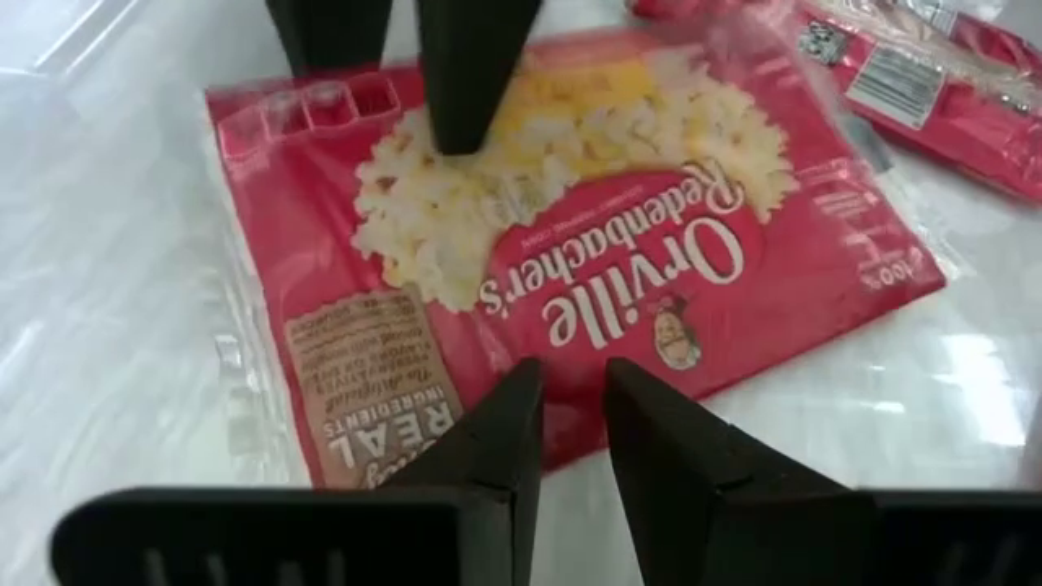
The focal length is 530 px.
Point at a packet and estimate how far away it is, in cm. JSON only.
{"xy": [663, 228], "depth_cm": 11.3}
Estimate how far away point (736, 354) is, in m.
0.109
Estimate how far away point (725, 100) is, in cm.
12.6
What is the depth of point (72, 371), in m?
0.102
